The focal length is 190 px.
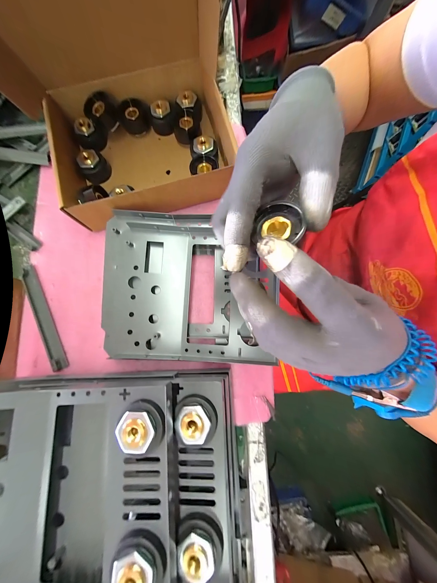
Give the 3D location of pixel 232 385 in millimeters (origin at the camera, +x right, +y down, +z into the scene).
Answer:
(17, 114, 236)

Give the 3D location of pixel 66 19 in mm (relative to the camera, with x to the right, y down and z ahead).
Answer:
(-220, -391, 280)

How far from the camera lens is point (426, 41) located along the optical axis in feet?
0.554

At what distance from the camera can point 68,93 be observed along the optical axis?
0.257 meters

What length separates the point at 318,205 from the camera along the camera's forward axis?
127mm

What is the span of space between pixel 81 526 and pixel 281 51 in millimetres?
1599

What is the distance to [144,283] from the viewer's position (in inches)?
9.03

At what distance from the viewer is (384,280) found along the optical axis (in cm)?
22.5

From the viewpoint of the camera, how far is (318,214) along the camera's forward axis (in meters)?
0.128

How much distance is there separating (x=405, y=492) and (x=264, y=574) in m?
1.130

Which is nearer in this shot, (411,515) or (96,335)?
(96,335)

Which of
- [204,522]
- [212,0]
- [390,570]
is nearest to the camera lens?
[204,522]

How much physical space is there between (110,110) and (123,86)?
0.127 ft

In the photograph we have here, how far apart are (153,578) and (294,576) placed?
973 mm

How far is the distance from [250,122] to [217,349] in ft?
4.409

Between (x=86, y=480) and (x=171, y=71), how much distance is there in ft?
1.680

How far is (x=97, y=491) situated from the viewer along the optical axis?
21.1 cm

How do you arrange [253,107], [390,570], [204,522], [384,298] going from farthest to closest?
[253,107], [390,570], [384,298], [204,522]

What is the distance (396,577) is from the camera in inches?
27.78

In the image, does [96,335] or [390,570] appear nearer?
[96,335]

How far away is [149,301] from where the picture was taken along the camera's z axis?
0.228 metres

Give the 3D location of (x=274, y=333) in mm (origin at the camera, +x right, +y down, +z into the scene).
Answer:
(34, 26, 119)

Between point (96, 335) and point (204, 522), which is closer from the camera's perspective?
point (204, 522)
